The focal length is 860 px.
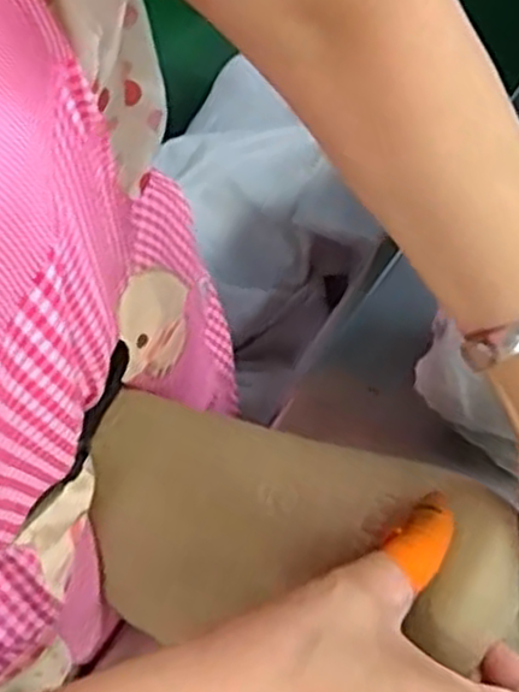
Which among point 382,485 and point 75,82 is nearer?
point 75,82

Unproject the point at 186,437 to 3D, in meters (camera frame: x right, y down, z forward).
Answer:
(-0.033, 0.040, 0.417)

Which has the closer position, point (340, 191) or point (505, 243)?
point (505, 243)

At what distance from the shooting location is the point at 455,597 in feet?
1.106

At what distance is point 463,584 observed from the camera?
33.8 centimetres

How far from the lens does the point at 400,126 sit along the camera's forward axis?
0.269m

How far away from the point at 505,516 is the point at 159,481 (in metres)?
0.158

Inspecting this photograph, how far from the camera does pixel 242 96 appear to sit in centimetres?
104.0

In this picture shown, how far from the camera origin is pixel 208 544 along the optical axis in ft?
1.322

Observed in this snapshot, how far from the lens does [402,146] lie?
273 mm

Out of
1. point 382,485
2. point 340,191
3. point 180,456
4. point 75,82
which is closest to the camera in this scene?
point 75,82

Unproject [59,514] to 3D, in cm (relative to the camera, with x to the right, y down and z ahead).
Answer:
(-7.9, 6.5, 37.2)

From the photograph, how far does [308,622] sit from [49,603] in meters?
0.123

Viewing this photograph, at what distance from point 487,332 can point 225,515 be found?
15.3cm

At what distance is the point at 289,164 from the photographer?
88.5cm

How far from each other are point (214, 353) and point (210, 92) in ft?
2.039

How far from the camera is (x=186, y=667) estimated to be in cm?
28.7

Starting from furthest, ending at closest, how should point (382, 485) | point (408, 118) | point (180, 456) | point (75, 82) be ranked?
point (180, 456), point (382, 485), point (408, 118), point (75, 82)

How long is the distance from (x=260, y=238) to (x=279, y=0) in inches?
25.13

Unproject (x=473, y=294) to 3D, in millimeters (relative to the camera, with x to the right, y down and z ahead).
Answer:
(76, -18, 300)

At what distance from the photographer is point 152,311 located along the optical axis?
40.9 centimetres

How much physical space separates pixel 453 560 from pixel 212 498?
4.50 inches

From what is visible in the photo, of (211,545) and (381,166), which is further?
(211,545)
